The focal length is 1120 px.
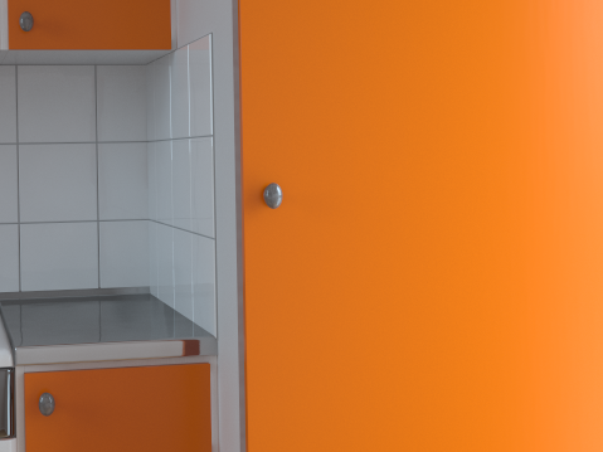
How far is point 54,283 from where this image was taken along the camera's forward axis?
2595 millimetres

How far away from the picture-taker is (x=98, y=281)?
2629mm

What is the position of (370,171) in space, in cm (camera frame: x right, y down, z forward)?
(11, -9, 181)

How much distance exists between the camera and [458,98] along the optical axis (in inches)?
72.3

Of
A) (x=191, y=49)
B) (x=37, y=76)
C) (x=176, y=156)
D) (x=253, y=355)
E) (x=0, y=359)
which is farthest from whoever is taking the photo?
(x=37, y=76)

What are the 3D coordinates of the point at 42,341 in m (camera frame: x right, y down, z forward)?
(-0.46, 0.21, 1.97)

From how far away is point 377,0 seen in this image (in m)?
1.80

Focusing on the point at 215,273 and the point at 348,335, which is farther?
the point at 215,273

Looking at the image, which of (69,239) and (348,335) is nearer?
(348,335)

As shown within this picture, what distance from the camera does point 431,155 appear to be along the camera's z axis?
1.83m

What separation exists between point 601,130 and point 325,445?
2.24 feet

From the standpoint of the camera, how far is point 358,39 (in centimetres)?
179

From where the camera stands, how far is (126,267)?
2.65 metres

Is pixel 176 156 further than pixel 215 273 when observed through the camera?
Yes

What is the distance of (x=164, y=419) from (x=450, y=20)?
2.80 ft

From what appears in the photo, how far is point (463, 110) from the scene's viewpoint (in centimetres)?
184

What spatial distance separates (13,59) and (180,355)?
840 millimetres

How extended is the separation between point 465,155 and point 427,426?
17.4 inches

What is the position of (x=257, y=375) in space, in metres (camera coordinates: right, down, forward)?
(-0.07, 0.24, 1.79)

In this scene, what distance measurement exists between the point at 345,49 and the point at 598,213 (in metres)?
0.50

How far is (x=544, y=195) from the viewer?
1880mm

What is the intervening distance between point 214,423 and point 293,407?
0.96ft

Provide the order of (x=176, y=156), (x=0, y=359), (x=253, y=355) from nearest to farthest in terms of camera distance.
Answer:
(x=253, y=355) < (x=0, y=359) < (x=176, y=156)
